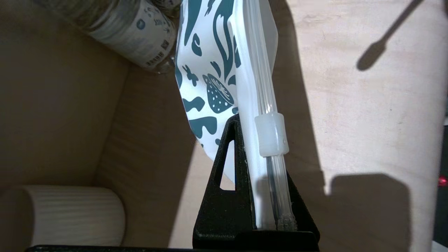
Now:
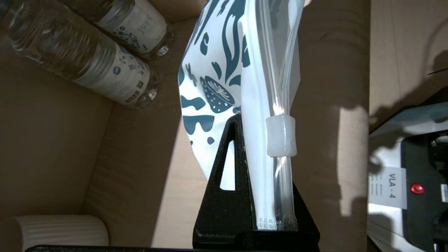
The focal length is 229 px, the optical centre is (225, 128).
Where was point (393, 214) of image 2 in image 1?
hidden
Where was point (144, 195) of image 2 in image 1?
[165, 171]
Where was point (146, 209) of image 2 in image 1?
[167, 186]
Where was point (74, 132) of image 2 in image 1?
[86, 95]
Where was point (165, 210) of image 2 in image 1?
[190, 190]
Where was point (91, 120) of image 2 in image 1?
[105, 84]
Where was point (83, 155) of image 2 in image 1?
[96, 122]
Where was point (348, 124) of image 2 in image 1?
[427, 107]
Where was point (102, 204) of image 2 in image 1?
[117, 177]
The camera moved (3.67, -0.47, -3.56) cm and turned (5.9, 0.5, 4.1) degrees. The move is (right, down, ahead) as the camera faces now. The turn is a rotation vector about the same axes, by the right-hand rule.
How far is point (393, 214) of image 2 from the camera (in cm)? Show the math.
In image 1: hidden, so can't triangulate
Depth ≈ 59.9 cm
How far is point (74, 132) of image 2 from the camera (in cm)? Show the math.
In image 1: (86, 95)
Lens distortion: small
Corrected for the turn = (86, 95) rotated by (-5.9, -0.5, -4.1) degrees = (83, 129)
Parallax in x = 83 − 74 = 9 px, too small to triangulate
Depth ≈ 32.1 cm
